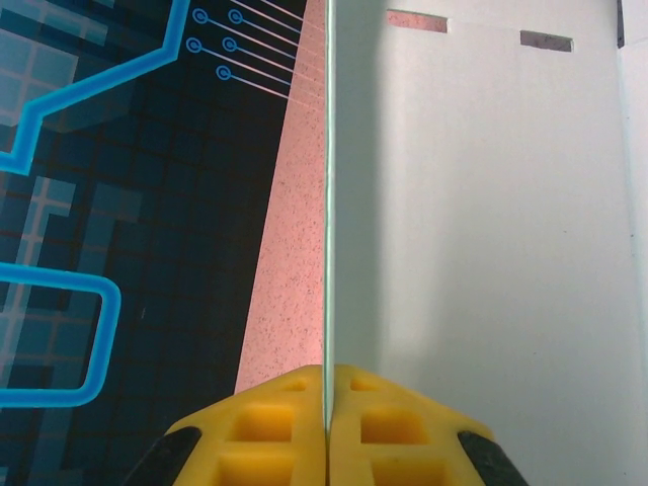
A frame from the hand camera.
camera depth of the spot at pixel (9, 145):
14.6 inches
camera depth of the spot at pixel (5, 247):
14.5 inches
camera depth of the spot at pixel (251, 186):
19.1 inches
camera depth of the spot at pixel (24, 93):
14.9 inches
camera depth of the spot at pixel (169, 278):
17.3 inches
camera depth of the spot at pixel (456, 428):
2.5 inches
